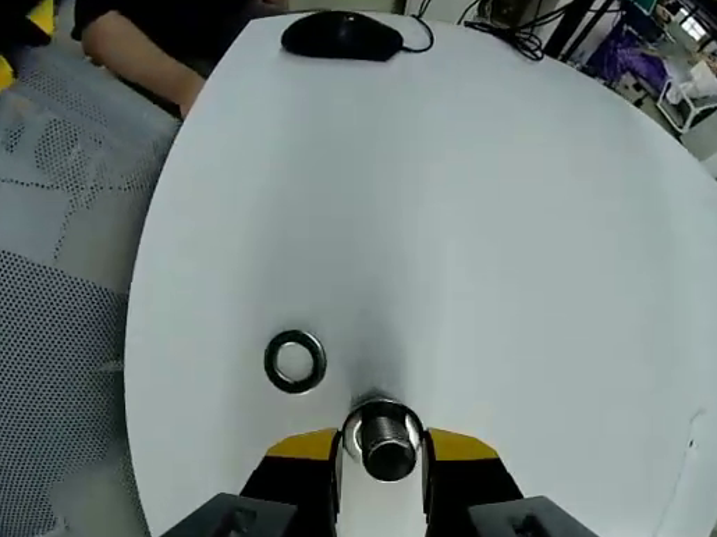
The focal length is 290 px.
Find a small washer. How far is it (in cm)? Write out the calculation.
Location: (293, 338)
Edges: (295, 330), (295, 393)
Size in pixels = 393 - 330 = 63 px
True size ≈ 3.6 cm
Distance from the camera = focal length × true size / size in pixels = 290 × 3.6 / 63 = 16.6 cm
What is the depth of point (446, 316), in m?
0.17
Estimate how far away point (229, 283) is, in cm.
16.6
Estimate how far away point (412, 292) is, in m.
0.17
